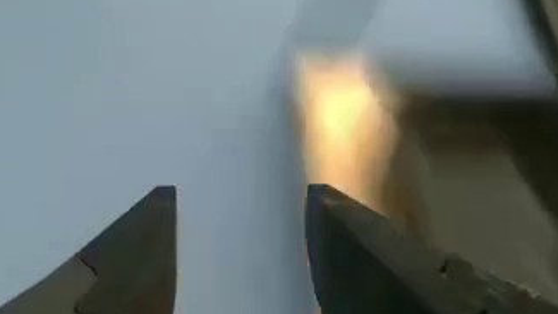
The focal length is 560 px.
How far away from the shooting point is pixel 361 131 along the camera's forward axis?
11.27 inches

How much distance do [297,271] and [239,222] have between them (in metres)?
0.04

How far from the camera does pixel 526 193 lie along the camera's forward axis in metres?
0.30

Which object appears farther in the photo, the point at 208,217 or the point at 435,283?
the point at 208,217

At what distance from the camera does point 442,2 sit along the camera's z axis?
41.0 cm

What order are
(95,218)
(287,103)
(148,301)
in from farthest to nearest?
(287,103) > (95,218) > (148,301)

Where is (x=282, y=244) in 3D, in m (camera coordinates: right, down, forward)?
(0.000, 0.046, 0.302)

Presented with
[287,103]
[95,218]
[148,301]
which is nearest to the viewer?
[148,301]

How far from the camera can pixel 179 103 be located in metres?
0.32

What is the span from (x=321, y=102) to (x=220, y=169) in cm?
6.7

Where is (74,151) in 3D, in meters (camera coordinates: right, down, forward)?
(-0.110, -0.002, 0.287)

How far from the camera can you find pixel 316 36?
1.199 feet

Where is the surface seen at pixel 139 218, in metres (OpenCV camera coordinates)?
(-0.022, 0.010, 0.086)

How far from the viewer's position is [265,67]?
1.131 ft

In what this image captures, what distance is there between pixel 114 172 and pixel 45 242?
0.05m

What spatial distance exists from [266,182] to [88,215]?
9.9cm

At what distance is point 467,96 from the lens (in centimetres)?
31.1

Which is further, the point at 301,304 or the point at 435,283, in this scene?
the point at 301,304

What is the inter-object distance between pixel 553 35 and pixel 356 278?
1.305 feet

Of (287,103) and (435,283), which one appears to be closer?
(435,283)

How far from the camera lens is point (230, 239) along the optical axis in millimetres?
295

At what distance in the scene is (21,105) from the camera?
287mm
